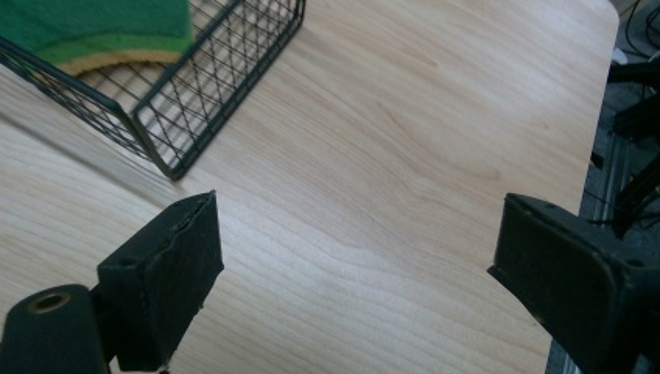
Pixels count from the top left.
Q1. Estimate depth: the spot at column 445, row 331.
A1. about 19.2 cm

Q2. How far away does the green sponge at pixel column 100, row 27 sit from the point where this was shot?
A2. about 18.8 cm

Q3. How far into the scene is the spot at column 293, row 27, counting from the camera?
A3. about 23.9 cm

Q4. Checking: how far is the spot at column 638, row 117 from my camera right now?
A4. about 101.2 cm

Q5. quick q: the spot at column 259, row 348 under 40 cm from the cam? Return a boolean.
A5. true

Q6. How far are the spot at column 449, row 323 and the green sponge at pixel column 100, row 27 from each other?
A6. about 25.9 cm

